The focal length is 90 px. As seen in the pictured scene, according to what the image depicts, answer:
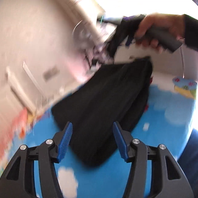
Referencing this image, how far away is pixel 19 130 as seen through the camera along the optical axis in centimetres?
49.7

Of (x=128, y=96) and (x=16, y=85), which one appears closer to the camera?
(x=128, y=96)

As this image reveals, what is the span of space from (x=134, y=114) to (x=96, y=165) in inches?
5.18

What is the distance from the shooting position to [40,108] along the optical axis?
30.89 inches

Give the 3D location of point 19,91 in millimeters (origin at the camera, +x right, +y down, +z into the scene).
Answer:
(-754, -74, 662)

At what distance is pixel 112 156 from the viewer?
0.521ft

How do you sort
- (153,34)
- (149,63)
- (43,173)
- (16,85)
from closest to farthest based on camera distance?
1. (43,173)
2. (153,34)
3. (149,63)
4. (16,85)

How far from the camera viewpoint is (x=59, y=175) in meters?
0.152

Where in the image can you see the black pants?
[103,103]

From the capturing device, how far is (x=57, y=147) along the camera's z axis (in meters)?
0.068

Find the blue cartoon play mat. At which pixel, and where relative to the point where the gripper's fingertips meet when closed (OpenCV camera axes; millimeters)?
(163, 129), offset (142, 25, 23)

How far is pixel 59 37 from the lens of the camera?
0.744m

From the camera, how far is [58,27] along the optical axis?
69.4cm

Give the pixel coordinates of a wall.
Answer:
(0, 51)

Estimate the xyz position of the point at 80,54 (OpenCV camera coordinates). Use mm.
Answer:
(-189, -468, 900)

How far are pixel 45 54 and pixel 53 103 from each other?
504 millimetres

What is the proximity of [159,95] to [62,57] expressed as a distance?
0.904 m

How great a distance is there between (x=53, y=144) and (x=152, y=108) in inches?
8.93

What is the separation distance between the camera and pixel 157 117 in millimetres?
183

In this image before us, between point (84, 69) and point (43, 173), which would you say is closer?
point (43, 173)

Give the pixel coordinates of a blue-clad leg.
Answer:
(197, 160)
